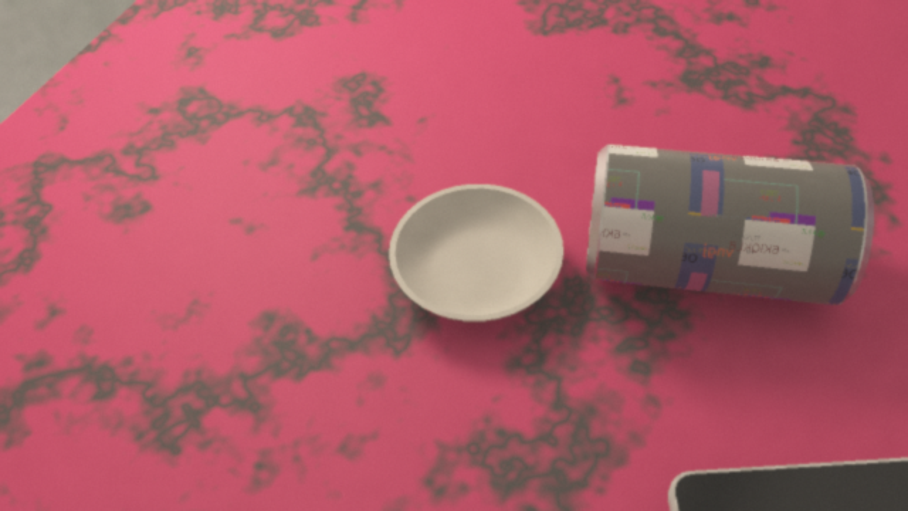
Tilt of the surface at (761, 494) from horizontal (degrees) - 0°
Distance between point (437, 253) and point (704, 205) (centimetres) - 13.8 cm
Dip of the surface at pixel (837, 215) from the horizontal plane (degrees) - 26°
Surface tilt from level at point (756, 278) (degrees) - 87°
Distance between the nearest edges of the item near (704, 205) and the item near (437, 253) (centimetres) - 1.2 cm
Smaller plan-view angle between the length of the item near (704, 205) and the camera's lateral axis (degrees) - 10°
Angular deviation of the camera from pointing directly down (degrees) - 38°
